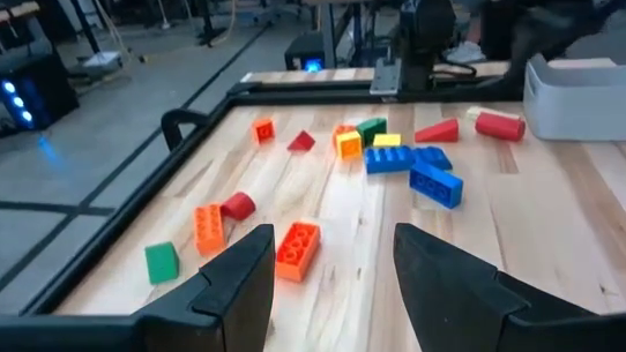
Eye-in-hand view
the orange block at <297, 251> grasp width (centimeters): 3.6
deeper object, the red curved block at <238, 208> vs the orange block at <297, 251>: red curved block
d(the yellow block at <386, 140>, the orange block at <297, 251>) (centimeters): 24.3
